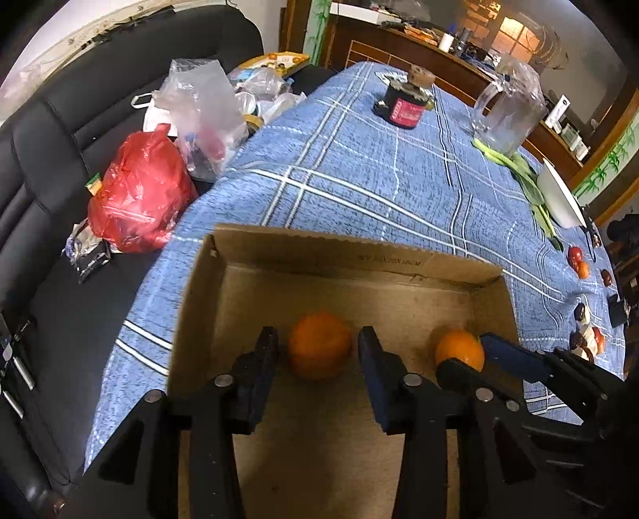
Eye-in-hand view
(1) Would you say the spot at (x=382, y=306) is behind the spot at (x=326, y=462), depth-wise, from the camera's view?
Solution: Yep
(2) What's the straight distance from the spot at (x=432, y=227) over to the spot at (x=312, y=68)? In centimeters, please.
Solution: Approximately 103.8 cm
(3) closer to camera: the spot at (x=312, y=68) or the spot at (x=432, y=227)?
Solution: The spot at (x=432, y=227)
